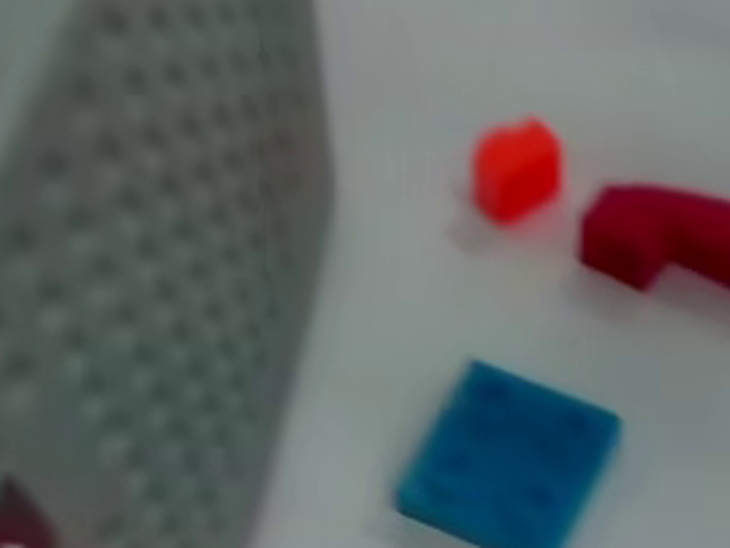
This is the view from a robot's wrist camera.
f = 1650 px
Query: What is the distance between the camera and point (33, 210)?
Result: 18.1 centimetres
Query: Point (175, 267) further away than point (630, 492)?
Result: nope
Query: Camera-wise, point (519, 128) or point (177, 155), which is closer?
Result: point (177, 155)
